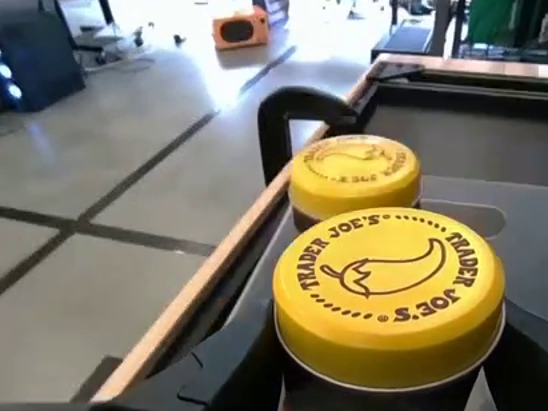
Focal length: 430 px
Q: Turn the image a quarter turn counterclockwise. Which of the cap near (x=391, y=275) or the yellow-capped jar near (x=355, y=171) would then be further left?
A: The yellow-capped jar.
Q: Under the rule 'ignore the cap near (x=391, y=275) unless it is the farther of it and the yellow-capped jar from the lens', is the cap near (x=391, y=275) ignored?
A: Yes.
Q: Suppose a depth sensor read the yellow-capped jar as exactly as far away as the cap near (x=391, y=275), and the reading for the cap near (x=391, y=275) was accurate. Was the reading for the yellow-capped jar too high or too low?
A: Too low.
